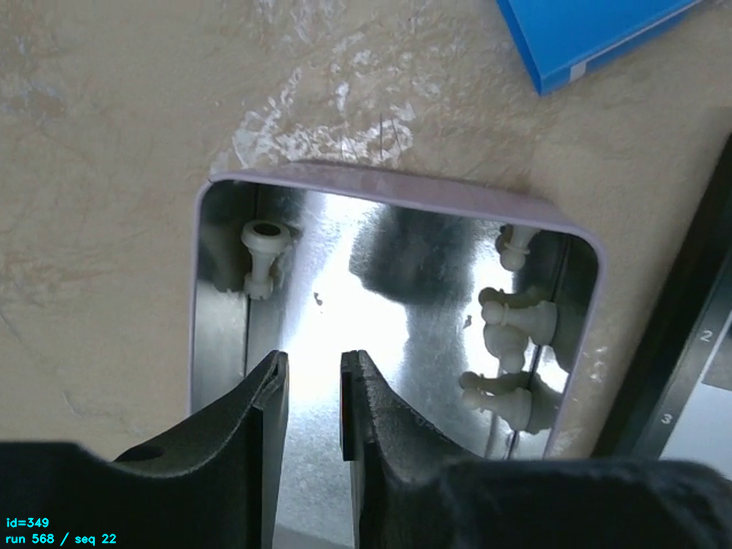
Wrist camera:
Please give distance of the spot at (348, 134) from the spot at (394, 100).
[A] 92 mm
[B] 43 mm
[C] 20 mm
C
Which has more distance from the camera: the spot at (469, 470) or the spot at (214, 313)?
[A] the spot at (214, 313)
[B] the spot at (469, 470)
A
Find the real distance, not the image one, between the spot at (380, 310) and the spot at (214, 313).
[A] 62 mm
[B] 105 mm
A
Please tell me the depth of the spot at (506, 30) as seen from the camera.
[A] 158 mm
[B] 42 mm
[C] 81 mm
A
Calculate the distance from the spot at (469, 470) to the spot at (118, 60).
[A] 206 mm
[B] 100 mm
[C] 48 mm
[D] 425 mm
A
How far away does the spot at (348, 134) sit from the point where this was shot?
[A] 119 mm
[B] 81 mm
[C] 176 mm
C
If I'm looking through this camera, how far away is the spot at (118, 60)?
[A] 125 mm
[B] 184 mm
B
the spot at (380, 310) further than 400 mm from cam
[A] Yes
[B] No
B
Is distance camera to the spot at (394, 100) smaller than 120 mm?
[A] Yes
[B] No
B
